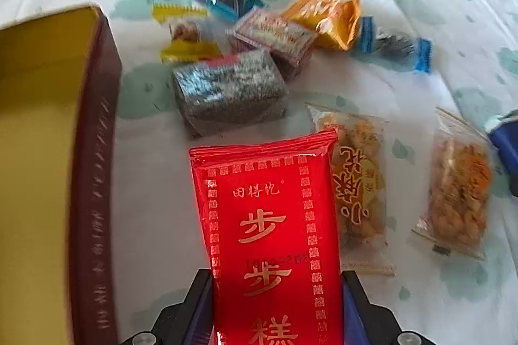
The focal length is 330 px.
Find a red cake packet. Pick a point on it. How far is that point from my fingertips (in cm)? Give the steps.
Where the fingertips would meet: pixel (277, 281), depth ≈ 13.1 cm
Red cake packet: pixel (274, 260), depth ≈ 10.1 cm
Ahead = object depth - fingertip depth = 10.1 - 13.1 = -3.0 cm
Right of the fingertips ≈ -0.1 cm
Down from the fingertips ≈ -1.5 cm
Total distance = √(ahead² + right² + down²) = √((-3.0)² + (-0.1)² + (-1.5)²) = 3.4 cm
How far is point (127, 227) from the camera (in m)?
0.159
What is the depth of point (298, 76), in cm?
20.5
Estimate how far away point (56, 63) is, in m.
0.171
